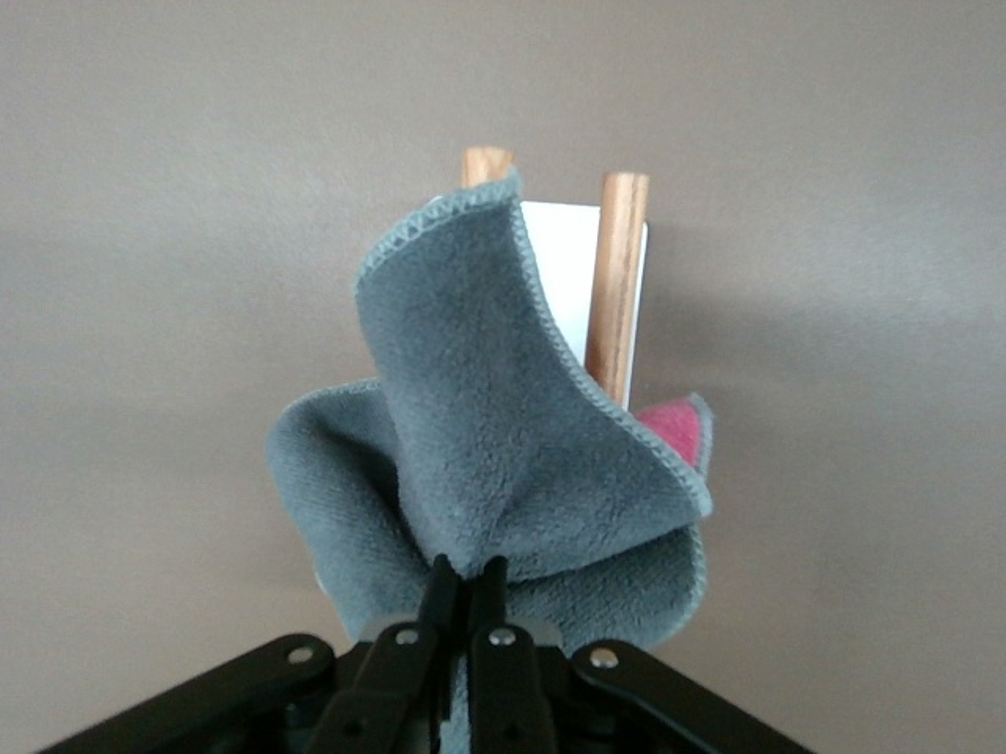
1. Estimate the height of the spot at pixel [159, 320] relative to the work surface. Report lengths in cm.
0.0
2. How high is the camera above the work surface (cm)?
30.7
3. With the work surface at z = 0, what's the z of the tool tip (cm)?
15.6
